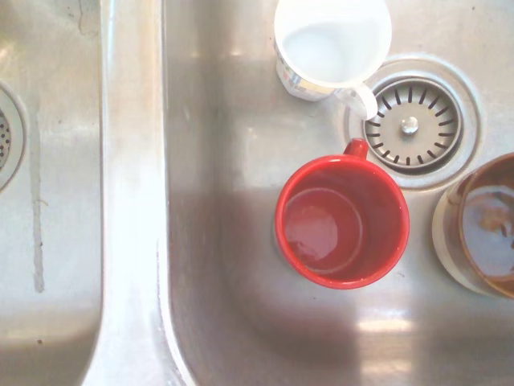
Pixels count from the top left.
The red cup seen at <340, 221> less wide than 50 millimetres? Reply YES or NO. NO
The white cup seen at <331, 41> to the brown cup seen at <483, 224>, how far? 210 millimetres
